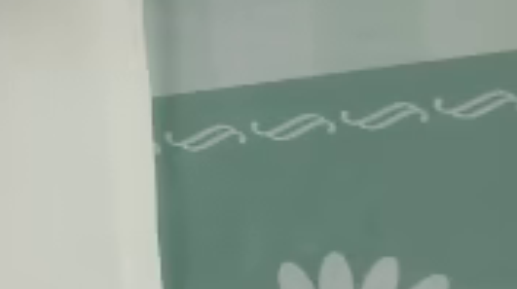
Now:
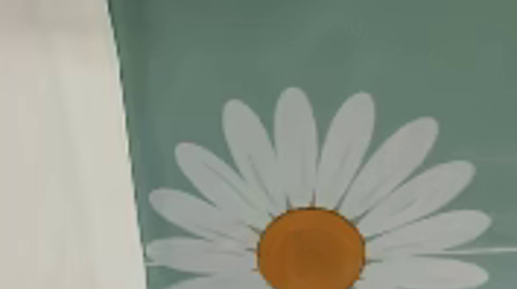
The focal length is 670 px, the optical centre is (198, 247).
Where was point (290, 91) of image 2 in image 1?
[332, 255]
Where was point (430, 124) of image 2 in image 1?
[442, 279]
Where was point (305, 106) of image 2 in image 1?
[343, 265]
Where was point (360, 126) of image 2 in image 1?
[387, 281]
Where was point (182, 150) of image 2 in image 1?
out of view
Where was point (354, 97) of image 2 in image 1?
[382, 260]
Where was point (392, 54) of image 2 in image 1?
[410, 226]
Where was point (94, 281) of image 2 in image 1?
out of view
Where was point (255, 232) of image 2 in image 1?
out of view
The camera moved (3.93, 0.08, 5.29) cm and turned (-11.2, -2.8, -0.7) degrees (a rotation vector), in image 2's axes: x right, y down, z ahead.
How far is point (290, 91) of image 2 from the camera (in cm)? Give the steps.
In image 1: (332, 255)
Lens distortion: small
With the camera's turn undone = (332, 255) rotated by (11.2, 2.8, 0.7) degrees = (370, 124)
Parallax in x = 370 - 290 = 80 px
Pixels from centre = 370 - 198 = 172 px
Depth = (focal length × move right - pixels from centre × move ahead) / parallax = (670 × 3.93 - 172 × 5.29) / 80 = (2633.1 - 909.88) / 80 = 1723.22 / 80 = 21.5 cm
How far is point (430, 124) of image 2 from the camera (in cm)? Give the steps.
In image 1: (442, 279)
Lens distortion: small
With the camera's turn undone = (442, 279) rotated by (11.2, 2.8, 0.7) degrees = (483, 150)
Parallax in x = 483 - 430 = 53 px
Pixels from centre = 483 - 198 = 285 px
Depth = (focal length × move right - pixels from centre × move ahead) / parallax = (670 × 3.93 - 285 × 5.29) / 53 = (2633.1 - 1507.65) / 53 = 1125.45 / 53 = 21.2 cm
